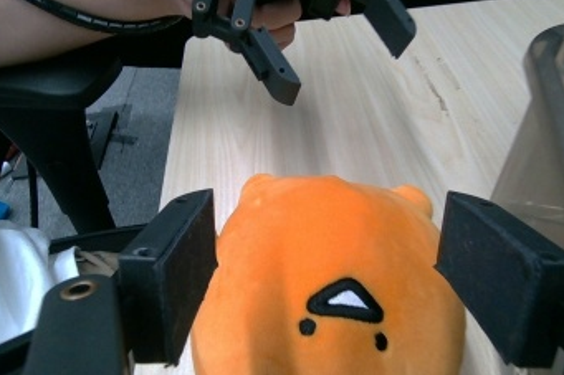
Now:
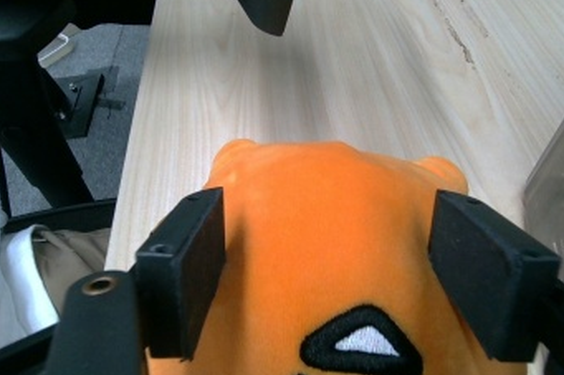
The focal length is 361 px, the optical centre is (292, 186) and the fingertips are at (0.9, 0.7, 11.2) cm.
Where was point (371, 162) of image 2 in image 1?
[356, 190]
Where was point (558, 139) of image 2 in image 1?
[503, 175]
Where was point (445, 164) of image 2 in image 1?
[415, 191]
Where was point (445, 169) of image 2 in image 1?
[415, 195]
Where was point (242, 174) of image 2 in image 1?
[265, 199]
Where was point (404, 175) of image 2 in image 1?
[381, 199]
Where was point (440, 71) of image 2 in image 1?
[420, 118]
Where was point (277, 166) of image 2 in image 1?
[289, 193]
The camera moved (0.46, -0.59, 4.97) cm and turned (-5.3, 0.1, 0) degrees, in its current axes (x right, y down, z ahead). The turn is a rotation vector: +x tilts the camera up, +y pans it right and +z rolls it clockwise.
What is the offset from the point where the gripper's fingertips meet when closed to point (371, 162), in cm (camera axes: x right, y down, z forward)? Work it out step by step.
Match in image 1: (356, 190)
Lens distortion: small
Without the rotation = (356, 190) rotated by (5.3, -0.1, 0) degrees = (356, 157)
Shift in x = 356 - 371 = -15 px
Pixels from centre = 356 - 292 = 64 px
Depth = (focal length * move right - pixels from centre * move ahead) / shift = (361 * 0.46 - 64 * 4.97) / (-15) = (166.06 - 318.08) / (-15) = -152.02 / (-15) = 10.1 cm
Right of the camera = (x - centre x) * depth / focal length = (371 - 292) * 10.1 / 361 = 2.2 cm
Down from the camera = (y - centre y) * depth / focal length = (162 - 186) * 10.1 / 361 = -0.7 cm
From the fingertips = (right, down, depth) - fingertips = (2.2, -0.7, 10.1) - (0.9, 0.7, 11.2) = (1.3, -1.4, -1.1) cm
Is that point where the fingertips would close? maybe
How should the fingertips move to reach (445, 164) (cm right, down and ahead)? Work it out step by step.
Match in image 1: (415, 191)
Lens distortion: small
Without the rotation = (415, 191) rotated by (5.3, -0.1, 0) degrees = (415, 158)
Shift in x = 415 - 445 = -30 px
Pixels from centre = 415 - 292 = 123 px
Depth = (focal length * move right - pixels from centre * move ahead) / shift = (361 * 0.46 - 123 * 4.97) / (-30) = (166.06 - 611.31) / (-30) = -445.25 / (-30) = 14.8 cm
Right of the camera = (x - centre x) * depth / focal length = (445 - 292) * 14.8 / 361 = 6.3 cm
Down from the camera = (y - centre y) * depth / focal length = (164 - 186) * 14.8 / 361 = -0.9 cm
From the fingertips = (right, down, depth) - fingertips = (6.3, -0.9, 14.8) - (0.9, 0.7, 11.2) = (5.4, -1.6, 3.6) cm
Is that point where the fingertips would close? no
